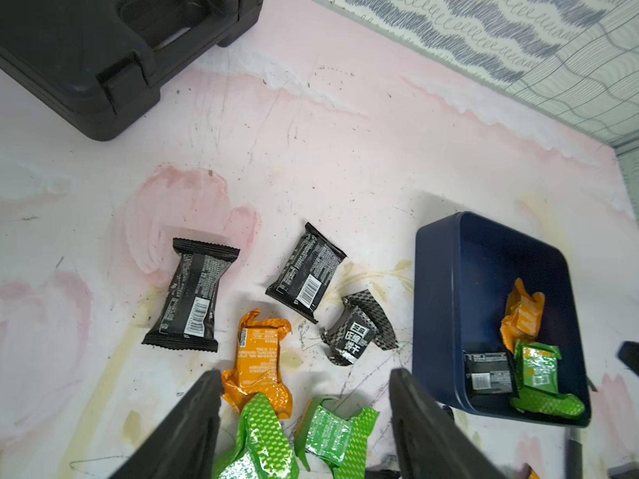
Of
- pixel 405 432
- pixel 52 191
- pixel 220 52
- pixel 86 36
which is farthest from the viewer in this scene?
pixel 220 52

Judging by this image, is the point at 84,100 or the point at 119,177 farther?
the point at 119,177

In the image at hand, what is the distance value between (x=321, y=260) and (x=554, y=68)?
1.902 ft

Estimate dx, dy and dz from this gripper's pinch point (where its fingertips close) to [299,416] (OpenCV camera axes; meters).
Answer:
(-0.013, 0.096, 0.141)

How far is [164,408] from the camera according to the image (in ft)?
0.65

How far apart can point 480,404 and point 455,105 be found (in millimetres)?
402

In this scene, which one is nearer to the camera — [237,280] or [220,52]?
[237,280]

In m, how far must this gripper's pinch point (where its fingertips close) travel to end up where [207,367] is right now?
0.16

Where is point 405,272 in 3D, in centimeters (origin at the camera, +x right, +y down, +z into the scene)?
(9.9, 3.6, 32.2)

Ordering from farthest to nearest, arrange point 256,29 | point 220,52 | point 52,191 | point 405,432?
point 256,29 > point 220,52 > point 52,191 > point 405,432

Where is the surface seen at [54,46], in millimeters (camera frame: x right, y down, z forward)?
(-175, -119, 164)

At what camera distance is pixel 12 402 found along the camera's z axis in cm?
16.5

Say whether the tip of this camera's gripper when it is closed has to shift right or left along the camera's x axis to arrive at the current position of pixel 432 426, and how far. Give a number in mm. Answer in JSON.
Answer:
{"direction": "right", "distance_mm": 34}

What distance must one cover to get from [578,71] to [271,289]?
2.205 feet

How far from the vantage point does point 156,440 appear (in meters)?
0.06

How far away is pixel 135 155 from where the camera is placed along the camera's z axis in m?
0.23

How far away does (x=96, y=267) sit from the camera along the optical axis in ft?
0.66

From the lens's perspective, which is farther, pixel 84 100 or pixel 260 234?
pixel 260 234

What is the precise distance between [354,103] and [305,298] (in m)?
0.25

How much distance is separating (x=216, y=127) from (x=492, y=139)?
17.56 inches

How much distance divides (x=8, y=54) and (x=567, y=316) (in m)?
0.57

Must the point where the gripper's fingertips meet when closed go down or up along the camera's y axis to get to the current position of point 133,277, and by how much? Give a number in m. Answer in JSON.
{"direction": "up", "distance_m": 0.020}

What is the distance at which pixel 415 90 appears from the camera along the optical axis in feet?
1.35

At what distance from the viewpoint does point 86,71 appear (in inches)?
6.69

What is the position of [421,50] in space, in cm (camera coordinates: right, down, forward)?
(18.0, -31.3, 47.8)

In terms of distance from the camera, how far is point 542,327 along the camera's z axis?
14.18 inches

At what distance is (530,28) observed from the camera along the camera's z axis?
0.44 meters
